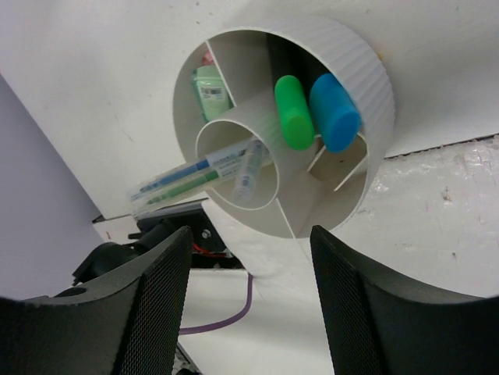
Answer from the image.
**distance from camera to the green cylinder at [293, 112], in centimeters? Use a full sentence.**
The distance from the camera to the green cylinder at [293, 112] is 14.8 cm.

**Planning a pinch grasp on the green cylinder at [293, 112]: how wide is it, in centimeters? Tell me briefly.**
The green cylinder at [293, 112] is approximately 1.6 cm in width.

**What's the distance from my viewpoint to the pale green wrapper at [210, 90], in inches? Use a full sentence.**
Measured from the camera, the pale green wrapper at [210, 90] is 7.8 in away.

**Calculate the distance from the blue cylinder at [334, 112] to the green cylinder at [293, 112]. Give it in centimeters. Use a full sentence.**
A string stretched from the blue cylinder at [334, 112] to the green cylinder at [293, 112] would measure 2.0 cm.

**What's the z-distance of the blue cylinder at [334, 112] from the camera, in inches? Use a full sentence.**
The blue cylinder at [334, 112] has a depth from the camera of 5.8 in.

